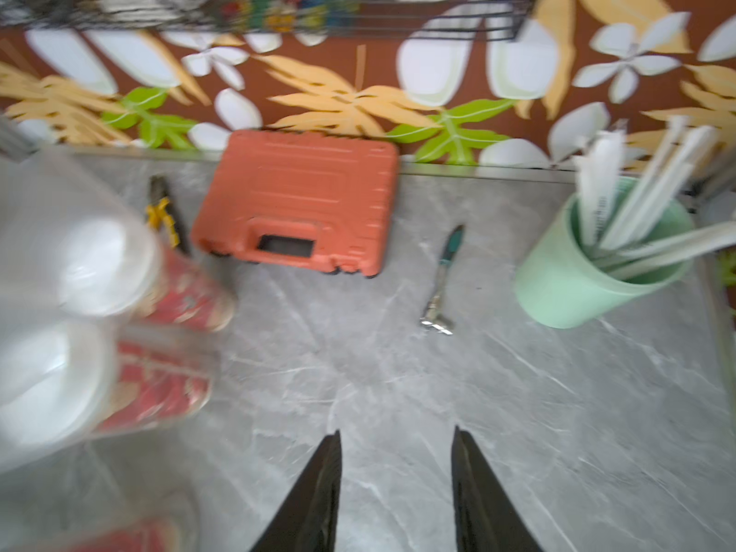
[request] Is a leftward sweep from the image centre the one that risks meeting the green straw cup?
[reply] no
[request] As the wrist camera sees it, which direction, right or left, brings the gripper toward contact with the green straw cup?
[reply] right
